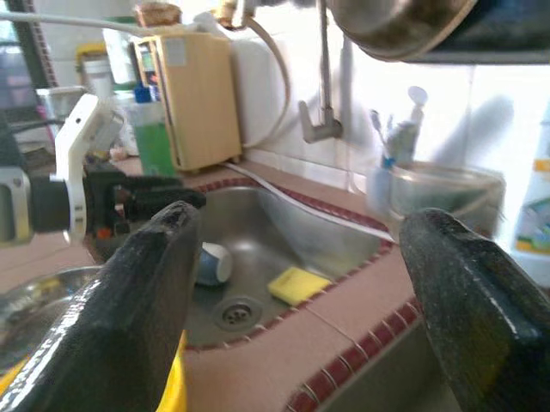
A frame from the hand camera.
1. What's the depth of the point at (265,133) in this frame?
approximately 0.772 meters
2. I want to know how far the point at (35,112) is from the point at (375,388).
approximately 1.288 meters
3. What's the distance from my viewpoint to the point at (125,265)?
approximately 0.064 meters
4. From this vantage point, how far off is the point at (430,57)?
approximately 0.426 meters
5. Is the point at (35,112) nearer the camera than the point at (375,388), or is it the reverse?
the point at (375,388)
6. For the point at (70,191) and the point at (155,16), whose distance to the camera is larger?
the point at (155,16)
